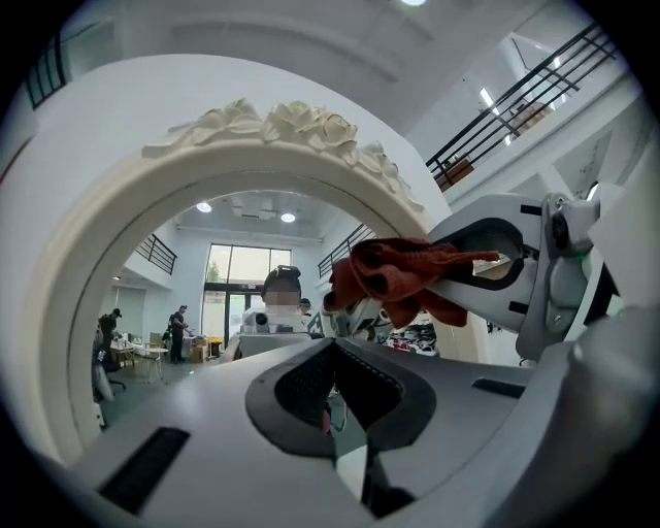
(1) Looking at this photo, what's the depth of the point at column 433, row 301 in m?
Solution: 0.128
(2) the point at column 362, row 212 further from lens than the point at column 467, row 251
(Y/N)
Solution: Y
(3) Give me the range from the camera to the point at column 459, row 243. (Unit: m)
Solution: 0.114
